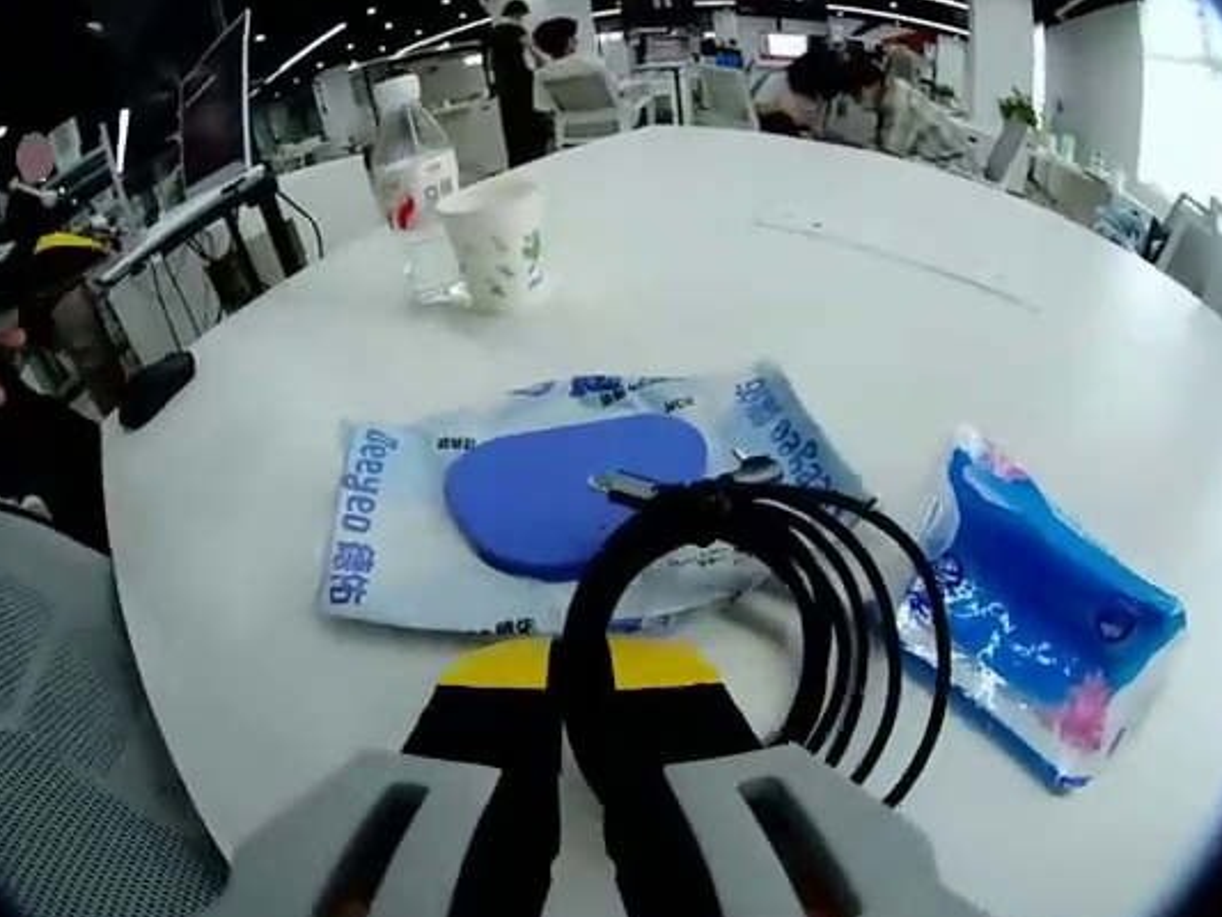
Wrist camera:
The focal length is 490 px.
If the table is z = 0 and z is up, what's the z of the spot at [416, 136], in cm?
13.1 cm
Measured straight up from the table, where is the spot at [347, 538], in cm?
1.7 cm
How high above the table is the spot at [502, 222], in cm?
6.7 cm
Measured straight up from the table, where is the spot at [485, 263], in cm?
4.1 cm
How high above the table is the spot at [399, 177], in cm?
10.6 cm
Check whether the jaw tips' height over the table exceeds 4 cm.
Nope
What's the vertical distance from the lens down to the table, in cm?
15.5 cm
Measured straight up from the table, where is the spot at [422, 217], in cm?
7.3 cm
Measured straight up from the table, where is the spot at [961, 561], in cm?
1.6 cm
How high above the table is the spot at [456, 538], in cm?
0.0 cm
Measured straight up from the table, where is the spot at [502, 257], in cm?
4.4 cm
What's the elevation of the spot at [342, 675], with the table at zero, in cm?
0.0 cm
